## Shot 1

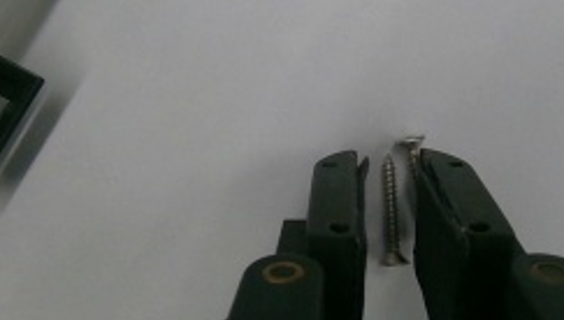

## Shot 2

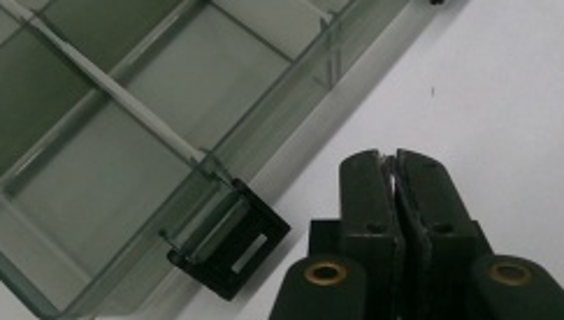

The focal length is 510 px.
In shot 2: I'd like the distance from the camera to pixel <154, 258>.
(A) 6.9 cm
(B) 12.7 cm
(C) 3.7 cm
(B) 12.7 cm
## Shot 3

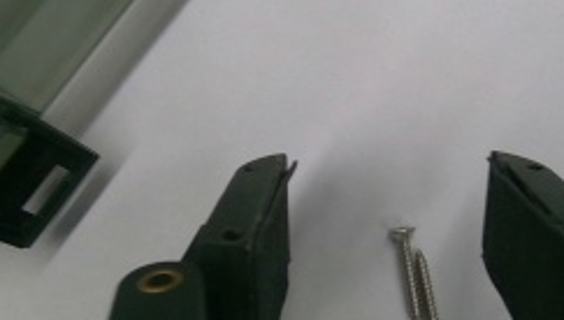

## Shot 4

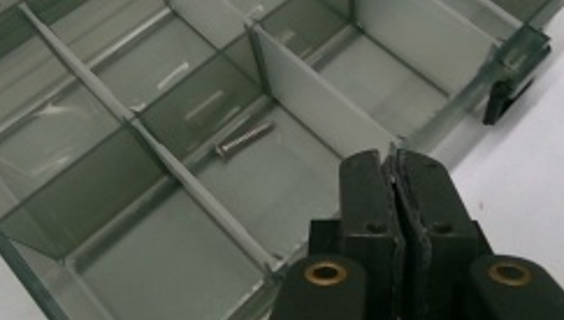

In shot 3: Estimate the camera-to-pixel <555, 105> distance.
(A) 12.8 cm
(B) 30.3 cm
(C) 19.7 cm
(A) 12.8 cm
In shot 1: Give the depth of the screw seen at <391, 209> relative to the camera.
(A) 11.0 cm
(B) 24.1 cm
(A) 11.0 cm
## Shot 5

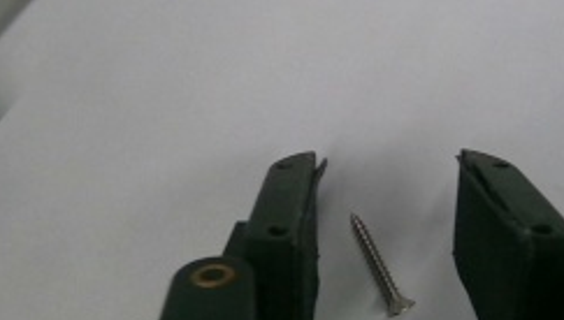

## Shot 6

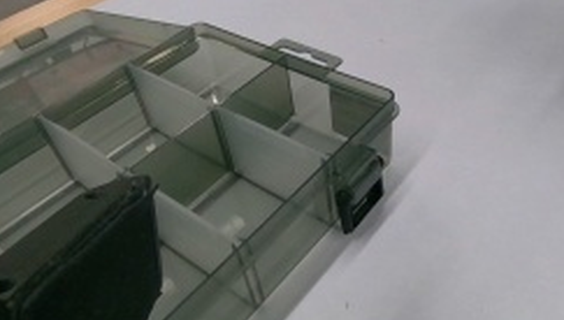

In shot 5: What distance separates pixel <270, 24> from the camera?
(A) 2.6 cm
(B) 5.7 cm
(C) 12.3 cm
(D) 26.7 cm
(C) 12.3 cm
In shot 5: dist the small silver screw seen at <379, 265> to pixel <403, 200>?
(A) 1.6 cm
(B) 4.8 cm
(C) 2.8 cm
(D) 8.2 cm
(A) 1.6 cm
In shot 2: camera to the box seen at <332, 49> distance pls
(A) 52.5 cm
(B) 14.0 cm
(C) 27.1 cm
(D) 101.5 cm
(B) 14.0 cm
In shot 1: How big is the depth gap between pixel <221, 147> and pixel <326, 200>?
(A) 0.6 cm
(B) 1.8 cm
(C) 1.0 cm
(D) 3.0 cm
(D) 3.0 cm
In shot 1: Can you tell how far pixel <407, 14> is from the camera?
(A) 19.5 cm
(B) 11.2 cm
(B) 11.2 cm
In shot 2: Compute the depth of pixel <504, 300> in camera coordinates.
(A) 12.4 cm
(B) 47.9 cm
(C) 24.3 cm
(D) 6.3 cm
(D) 6.3 cm
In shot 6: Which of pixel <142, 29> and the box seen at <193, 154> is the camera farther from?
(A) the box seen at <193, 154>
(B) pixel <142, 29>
(B) pixel <142, 29>
